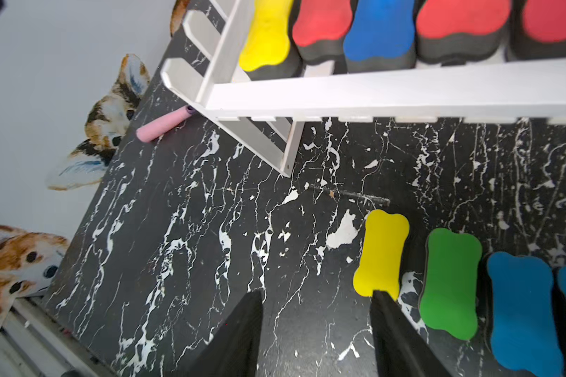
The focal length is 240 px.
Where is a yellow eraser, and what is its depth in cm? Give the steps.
Pixel: (382, 251)
Opposite edges: (362, 251), (401, 258)
Size in pixels = √((401 - 362)² + (258 - 251)²) = 40 px
Physical size ≈ 3.4 cm
Depth = focal length · physical size / size in pixels = 240 · 3.4 / 40 = 20.4 cm
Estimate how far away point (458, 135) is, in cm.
23.8
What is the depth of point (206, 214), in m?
0.323
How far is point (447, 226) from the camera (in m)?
0.216
